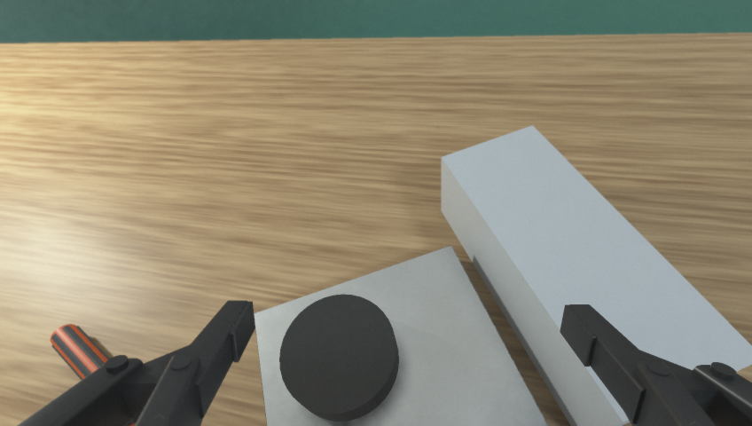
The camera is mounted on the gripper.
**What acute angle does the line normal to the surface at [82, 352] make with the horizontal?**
About 83 degrees.

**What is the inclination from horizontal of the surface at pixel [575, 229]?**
About 0 degrees.

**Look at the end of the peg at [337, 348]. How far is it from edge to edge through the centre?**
About 5.1 cm.

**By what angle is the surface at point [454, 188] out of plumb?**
About 0 degrees.

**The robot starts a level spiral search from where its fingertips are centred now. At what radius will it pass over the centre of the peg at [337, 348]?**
About 3.4 cm.

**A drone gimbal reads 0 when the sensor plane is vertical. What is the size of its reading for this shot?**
About 51 degrees.

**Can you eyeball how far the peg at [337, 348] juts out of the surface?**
About 1.5 cm.

